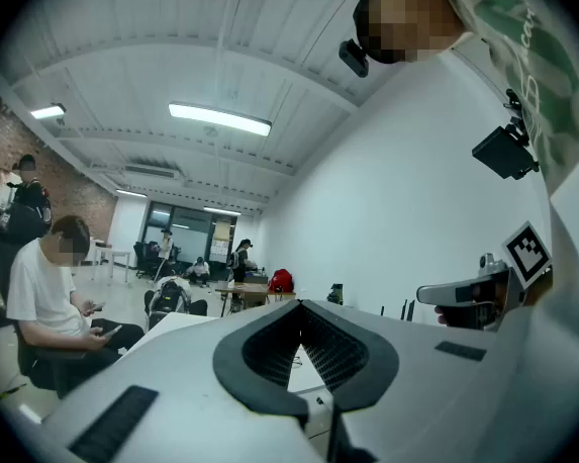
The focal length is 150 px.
Query: Point <292, 152> or point <181, 179>: which one is farther away from the camera?
(a) point <181, 179>
(b) point <292, 152>
Result: a
Query: Point <358, 157> or point <166, 195>: which one is farther away from the camera?
(a) point <358, 157>
(b) point <166, 195>
Result: b
Query: Point <297, 167> or point <355, 217>: which one is farther away from the camera?
(a) point <355, 217>
(b) point <297, 167>
Result: b
Query: What distance separates point <297, 259> from the camera?
(a) 208 cm
(b) 428 cm
Result: a
